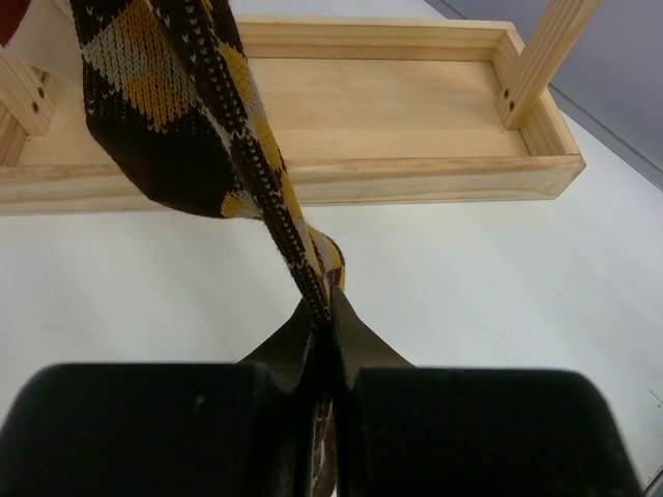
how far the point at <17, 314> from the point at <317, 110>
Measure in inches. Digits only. 13.6
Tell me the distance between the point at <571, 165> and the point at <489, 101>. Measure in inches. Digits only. 5.8
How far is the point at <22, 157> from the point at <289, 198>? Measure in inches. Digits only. 16.8
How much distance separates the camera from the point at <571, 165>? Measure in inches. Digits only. 15.2
